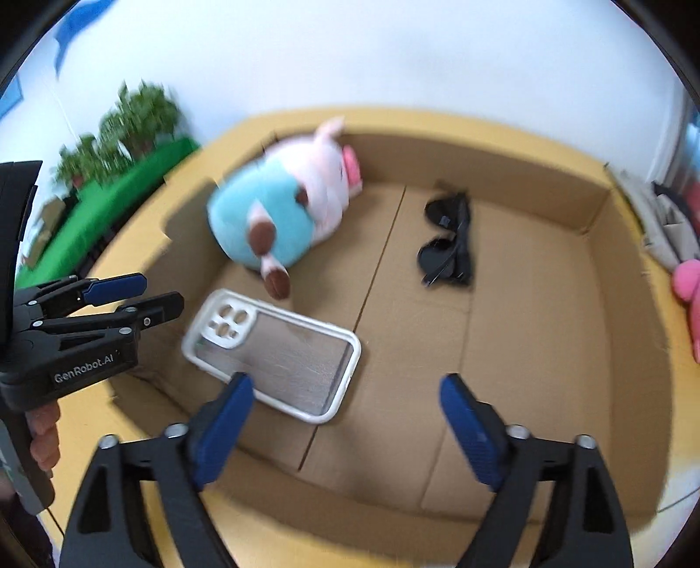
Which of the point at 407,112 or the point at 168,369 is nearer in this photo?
the point at 168,369

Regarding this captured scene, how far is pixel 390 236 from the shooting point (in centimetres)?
27.9

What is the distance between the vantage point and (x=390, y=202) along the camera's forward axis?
1.022ft

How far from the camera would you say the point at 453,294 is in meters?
0.231

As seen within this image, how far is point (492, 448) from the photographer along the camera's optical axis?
60 millimetres

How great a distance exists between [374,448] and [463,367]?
0.093 meters

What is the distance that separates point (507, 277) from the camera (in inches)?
9.17

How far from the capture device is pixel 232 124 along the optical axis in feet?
2.448

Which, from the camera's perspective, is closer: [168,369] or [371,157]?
[168,369]

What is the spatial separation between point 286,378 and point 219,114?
98.0 centimetres

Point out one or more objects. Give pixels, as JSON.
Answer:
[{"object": "pink toy", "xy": [688, 288]}]

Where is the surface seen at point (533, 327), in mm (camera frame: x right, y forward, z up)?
(170, 201, -25)

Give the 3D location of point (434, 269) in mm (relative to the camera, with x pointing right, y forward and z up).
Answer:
(80, 235, 28)

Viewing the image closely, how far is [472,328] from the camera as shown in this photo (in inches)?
8.30

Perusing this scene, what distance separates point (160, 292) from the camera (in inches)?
8.60

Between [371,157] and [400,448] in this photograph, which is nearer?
[400,448]

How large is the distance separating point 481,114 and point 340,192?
0.548 m

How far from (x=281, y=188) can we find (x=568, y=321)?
0.296 metres
